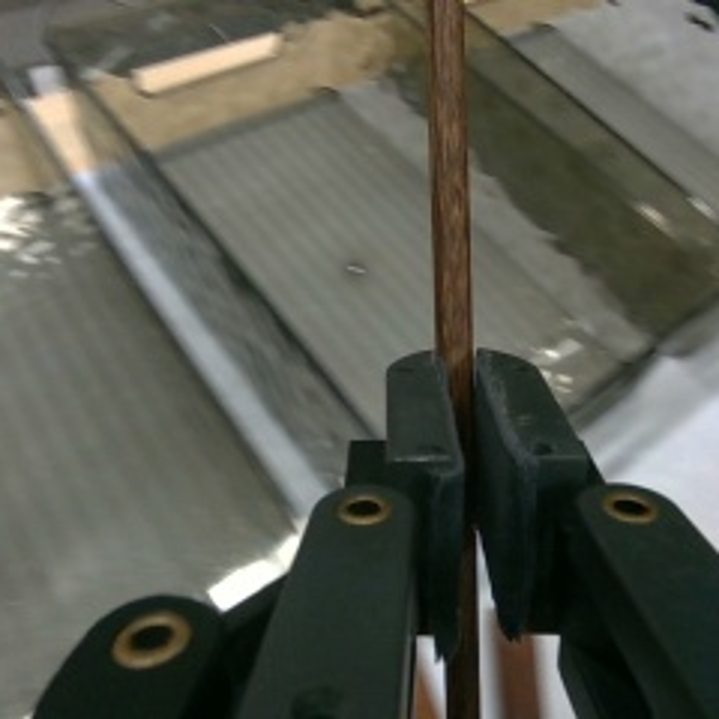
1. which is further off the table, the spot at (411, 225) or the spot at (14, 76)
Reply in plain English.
The one that's higher is the spot at (14, 76).
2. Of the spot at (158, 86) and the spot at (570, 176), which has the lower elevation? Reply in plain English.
The one that's lower is the spot at (158, 86).
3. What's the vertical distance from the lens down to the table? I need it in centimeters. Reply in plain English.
The camera is 24.7 cm above the table.
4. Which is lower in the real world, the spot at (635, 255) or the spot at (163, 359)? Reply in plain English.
Of the spot at (635, 255) and the spot at (163, 359), the spot at (163, 359) is lower.
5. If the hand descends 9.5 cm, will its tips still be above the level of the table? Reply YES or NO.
YES.
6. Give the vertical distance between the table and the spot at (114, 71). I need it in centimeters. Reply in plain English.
The spot at (114, 71) is 4.7 cm above the table.
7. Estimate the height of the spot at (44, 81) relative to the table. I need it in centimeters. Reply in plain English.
The spot at (44, 81) is 6.0 cm above the table.
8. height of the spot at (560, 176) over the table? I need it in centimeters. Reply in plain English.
Measured up from the table, the spot at (560, 176) is at 5.9 cm.
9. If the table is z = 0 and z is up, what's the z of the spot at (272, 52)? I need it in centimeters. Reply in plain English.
Relative to the table, the height of the spot at (272, 52) is 3.2 cm.
